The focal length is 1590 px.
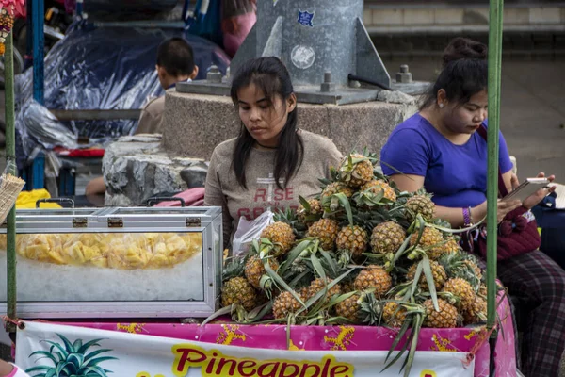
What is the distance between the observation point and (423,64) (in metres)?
26.5

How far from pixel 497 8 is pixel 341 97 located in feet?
12.9

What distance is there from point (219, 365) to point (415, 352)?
0.63 m

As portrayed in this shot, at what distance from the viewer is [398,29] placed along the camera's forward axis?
90.4ft

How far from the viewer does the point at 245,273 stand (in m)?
5.21

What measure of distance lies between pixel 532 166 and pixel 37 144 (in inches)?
244

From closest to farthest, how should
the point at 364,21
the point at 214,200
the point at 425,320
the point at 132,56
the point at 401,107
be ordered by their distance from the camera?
1. the point at 425,320
2. the point at 214,200
3. the point at 401,107
4. the point at 132,56
5. the point at 364,21

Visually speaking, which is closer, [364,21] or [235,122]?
[235,122]

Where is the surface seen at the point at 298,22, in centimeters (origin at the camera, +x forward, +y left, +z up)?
(900, -9, 94)

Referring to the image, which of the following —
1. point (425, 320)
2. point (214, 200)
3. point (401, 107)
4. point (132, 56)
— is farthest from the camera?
point (132, 56)

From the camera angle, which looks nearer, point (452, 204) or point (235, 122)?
point (452, 204)

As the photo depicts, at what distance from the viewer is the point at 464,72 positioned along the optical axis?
253 inches

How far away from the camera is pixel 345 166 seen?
5.18m

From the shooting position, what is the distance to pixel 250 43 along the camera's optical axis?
9.54 m

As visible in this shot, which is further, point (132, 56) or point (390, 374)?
point (132, 56)

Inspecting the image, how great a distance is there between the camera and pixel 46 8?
16.5m

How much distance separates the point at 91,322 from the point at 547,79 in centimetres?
2011

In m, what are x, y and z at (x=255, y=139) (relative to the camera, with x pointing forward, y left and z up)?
(6.33, 0.11, 0.19)

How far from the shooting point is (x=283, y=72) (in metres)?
6.14

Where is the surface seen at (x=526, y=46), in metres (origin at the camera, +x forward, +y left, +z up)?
(27.73, -4.27, 2.47)

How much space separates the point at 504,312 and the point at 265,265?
0.86m

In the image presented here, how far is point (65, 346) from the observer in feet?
16.6

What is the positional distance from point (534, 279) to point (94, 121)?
6.46m
